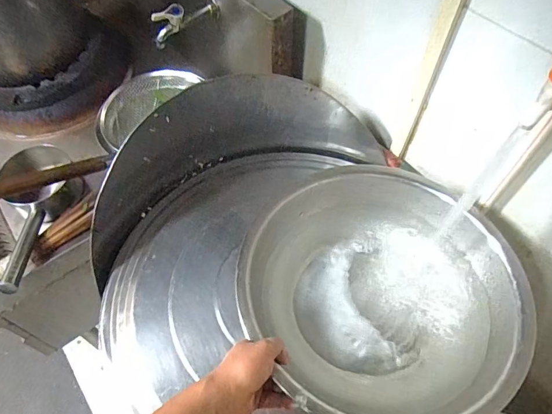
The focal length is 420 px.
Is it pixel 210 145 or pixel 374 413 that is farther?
pixel 210 145

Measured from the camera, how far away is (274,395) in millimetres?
501

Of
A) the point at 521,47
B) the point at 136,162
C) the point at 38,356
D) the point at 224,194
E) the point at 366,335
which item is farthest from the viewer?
the point at 38,356

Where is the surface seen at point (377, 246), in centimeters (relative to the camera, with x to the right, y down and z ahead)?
(16.0, 6.3, 67.9)

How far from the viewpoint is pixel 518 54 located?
56.6cm

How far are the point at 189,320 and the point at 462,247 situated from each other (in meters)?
0.444

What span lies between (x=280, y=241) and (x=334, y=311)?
0.448 ft

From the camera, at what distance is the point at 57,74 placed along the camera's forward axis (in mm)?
1034

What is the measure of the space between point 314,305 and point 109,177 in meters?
0.393

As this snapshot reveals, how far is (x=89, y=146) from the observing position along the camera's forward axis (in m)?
1.038

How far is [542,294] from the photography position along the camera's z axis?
2.447 feet

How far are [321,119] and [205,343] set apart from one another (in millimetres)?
462

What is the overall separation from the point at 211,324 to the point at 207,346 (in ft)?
0.114

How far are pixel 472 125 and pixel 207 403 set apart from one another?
55.9cm

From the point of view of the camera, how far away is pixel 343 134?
830 mm

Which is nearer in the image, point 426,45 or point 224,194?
point 426,45

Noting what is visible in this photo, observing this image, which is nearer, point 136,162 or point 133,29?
point 136,162

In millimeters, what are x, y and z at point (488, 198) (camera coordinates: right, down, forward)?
(338, -13, 696)

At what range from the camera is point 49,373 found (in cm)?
144.8

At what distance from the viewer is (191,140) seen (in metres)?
0.791

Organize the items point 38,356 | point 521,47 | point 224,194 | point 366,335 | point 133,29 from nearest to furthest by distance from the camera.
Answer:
point 521,47 < point 366,335 < point 224,194 < point 133,29 < point 38,356

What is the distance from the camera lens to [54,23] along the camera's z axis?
0.983 m

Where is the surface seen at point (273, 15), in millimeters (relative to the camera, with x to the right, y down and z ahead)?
(-6, -346, 763)
